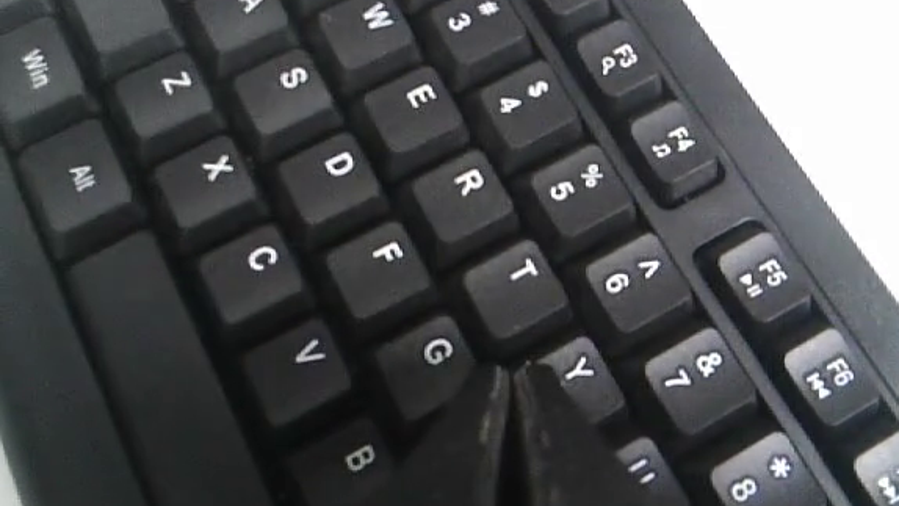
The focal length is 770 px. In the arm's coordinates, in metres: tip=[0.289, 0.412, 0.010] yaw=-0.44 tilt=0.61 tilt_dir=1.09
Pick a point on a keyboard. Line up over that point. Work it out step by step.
Keyboard: at (342, 155)
Spot straight below the gripper: (509, 461)
Error right in the picture ≈ -0.030 m
Error up in the picture ≈ 0.051 m
Picture right, in the arm's axes = (cos(yaw), sin(yaw)) = (cos(-0.44), sin(-0.44)) = (0.905, -0.426)
Picture up, in the arm's axes = (-sin(yaw), cos(yaw)) = (0.426, 0.905)
Move = error right × picture right + error up × picture up = -0.030 × (0.905, -0.426) + 0.051 × (0.426, 0.905) = (-0.005, 0.059) m
Target = tip + move = (0.289, 0.412) + (-0.005, 0.059) = (0.284, 0.471) m
Distance to move = √((-0.005)² + 0.059²) = 0.059 m
Lined up to begin with (within 0.02 m)? 0.059 ≥ 0.02, so no
